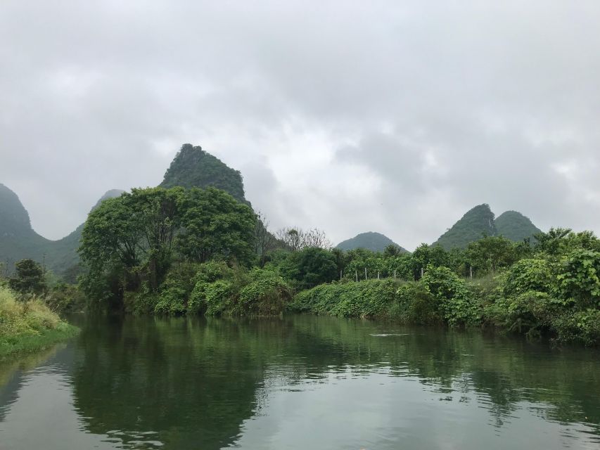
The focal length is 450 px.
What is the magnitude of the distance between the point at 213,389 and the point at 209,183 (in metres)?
73.1

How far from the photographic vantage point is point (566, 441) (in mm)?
5582

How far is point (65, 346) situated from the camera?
601 inches

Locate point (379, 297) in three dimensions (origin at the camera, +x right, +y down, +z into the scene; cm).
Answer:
(501, 455, 2812)

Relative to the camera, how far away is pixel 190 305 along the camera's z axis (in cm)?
3778

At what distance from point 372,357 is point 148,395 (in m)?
6.54

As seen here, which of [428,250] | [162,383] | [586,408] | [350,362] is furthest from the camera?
[428,250]

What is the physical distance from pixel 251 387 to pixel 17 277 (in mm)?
39744

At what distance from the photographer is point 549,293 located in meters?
15.5

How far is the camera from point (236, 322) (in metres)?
28.4

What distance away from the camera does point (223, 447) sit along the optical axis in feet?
17.9

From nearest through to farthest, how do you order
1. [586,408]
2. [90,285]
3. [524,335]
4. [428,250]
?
1. [586,408]
2. [524,335]
3. [428,250]
4. [90,285]

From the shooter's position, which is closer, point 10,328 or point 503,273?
point 10,328

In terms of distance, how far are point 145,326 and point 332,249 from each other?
2738 cm

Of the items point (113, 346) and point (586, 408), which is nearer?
point (586, 408)

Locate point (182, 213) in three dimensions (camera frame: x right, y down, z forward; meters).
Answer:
(-11.72, -1.16, 44.47)

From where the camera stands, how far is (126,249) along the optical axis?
44.1 m

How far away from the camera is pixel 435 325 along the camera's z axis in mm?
21844

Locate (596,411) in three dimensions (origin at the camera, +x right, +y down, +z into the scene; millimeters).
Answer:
(4546, 2867, 6844)

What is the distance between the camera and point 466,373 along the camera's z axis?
391 inches

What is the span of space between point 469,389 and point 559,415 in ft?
6.15

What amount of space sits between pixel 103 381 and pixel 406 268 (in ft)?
91.1

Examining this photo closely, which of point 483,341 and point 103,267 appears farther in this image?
point 103,267
